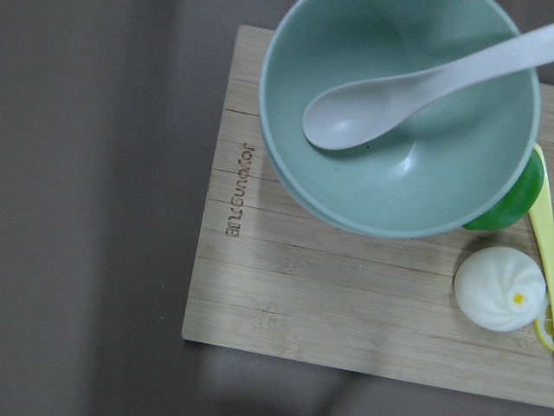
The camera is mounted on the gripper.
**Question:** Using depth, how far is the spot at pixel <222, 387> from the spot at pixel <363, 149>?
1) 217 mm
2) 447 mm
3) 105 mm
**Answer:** 1

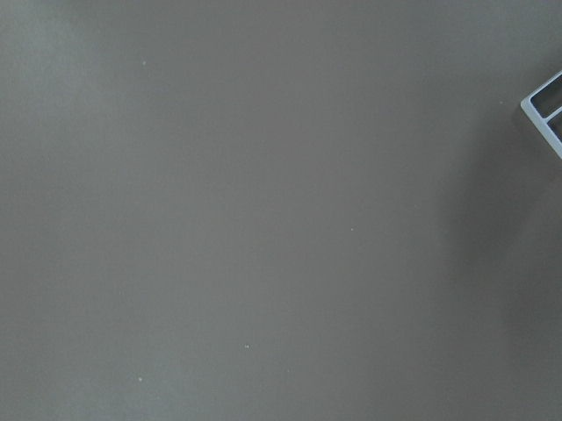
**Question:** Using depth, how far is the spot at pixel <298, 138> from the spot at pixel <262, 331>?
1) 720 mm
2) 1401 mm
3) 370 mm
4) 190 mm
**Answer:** 4

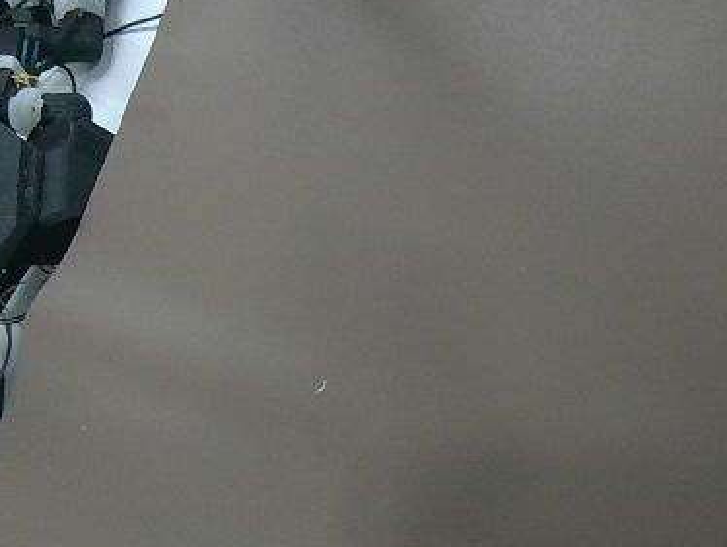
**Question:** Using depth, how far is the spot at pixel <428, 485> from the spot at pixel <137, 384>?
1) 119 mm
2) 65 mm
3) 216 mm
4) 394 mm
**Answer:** 3

